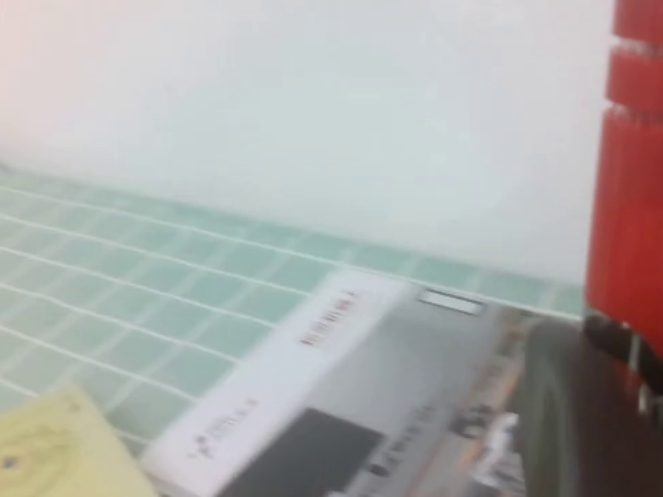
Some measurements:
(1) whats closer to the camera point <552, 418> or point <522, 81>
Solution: Point <552, 418>
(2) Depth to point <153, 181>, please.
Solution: ~27.8 inches
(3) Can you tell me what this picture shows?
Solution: It is a blurry view of a flat white and grey printed item and a yellow item on a green checked surface, with a white background behind and red and dark parts at the right edge.
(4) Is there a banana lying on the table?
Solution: No, there is no banana in view.
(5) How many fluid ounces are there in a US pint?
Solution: A US pint holds 16 US fluid ounces.
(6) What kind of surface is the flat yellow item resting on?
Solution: A pale green checked surface
